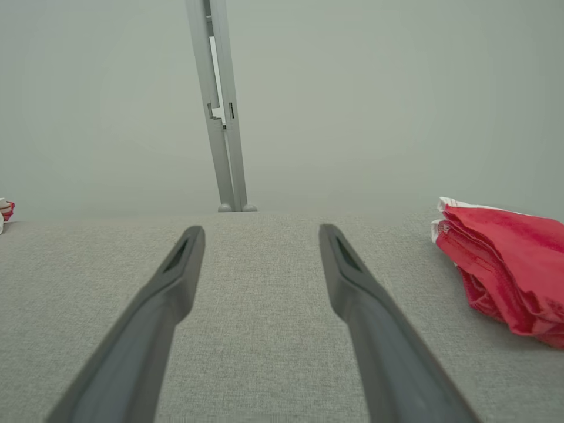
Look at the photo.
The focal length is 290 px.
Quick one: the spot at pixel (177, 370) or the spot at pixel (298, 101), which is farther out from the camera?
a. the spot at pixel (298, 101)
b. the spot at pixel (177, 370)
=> a. the spot at pixel (298, 101)
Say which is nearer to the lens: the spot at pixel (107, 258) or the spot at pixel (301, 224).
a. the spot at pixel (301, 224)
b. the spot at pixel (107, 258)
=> b. the spot at pixel (107, 258)
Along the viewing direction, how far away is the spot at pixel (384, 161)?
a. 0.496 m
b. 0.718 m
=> b. 0.718 m
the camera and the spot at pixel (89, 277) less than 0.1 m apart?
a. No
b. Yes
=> a. No
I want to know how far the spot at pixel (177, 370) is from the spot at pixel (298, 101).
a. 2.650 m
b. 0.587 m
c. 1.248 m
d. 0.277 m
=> b. 0.587 m
